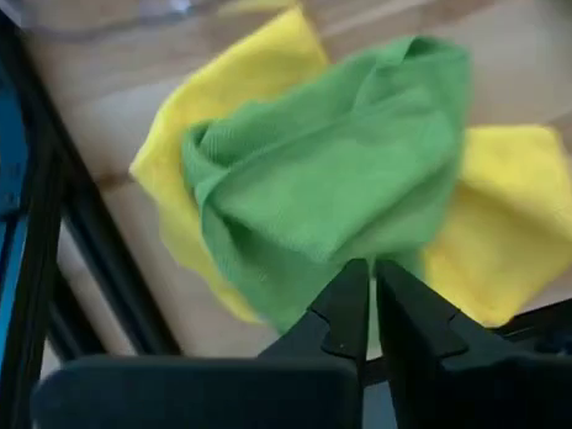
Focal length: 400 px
Operator: As viewed from the wrist camera, by how much is the green cloth at x=321, y=171 above or below the gripper's line?
Robot: Up: 5 millimetres
Operator: Determine the axial distance between the fingertips and the green cloth at x=321, y=171.
Options: 188 millimetres | 99 millimetres
Robot: 99 millimetres
Operator: Which way is the yellow microfiber towel at x=513, y=238 from the fingertips, left or right, and how far?
Options: left: 101 millimetres | right: 101 millimetres
Robot: right: 101 millimetres
Operator: Please tell me the depth of the yellow microfiber towel at x=513, y=238 as seen from the camera.
Options: 143 millimetres | 256 millimetres
Robot: 256 millimetres
Operator: The green cloth at x=321, y=171, left or right of the fingertips, and how much?
Robot: Left: 20 millimetres
